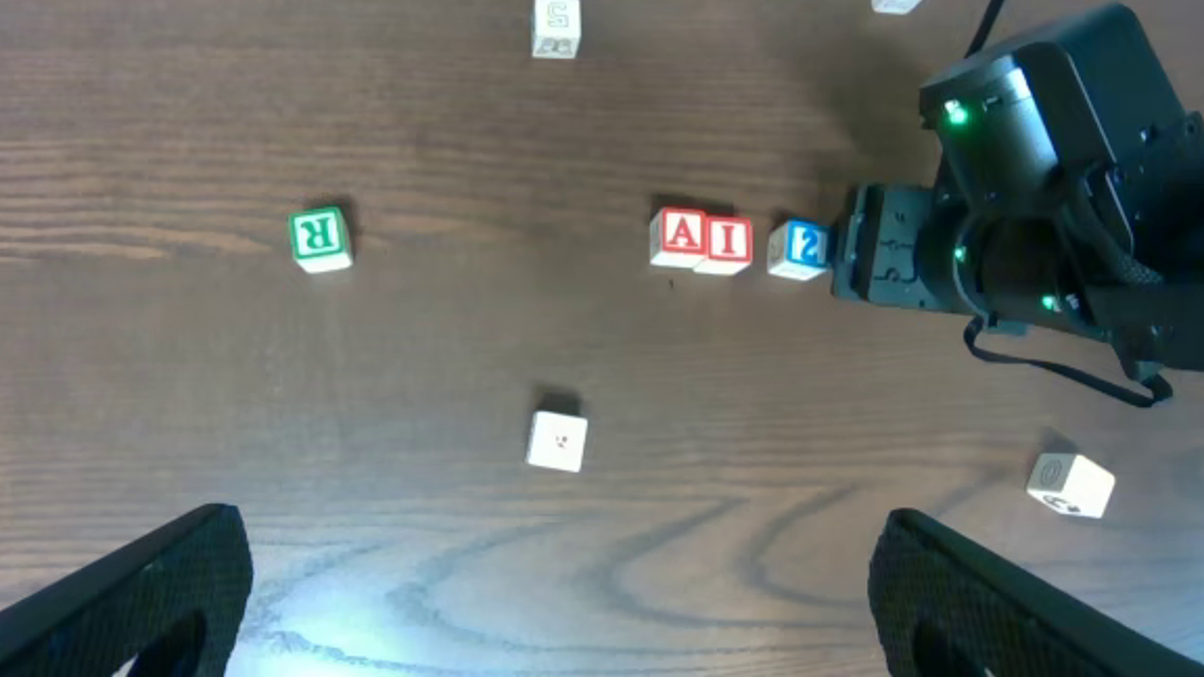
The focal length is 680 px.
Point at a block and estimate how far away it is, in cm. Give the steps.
Location: (1073, 481)
Edge pixels: (1059, 512), (1082, 456)
Apparent span = √((1082 − 1059)² + (512 − 456)²) = 61 px
Actual span ≈ 4.0 cm
Distance = focal length × actual span ÷ apparent span = 680 × 4.0 ÷ 61 = 44.6 cm
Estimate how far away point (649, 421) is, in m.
0.436
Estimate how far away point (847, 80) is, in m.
0.506
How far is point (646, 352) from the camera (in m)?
0.445
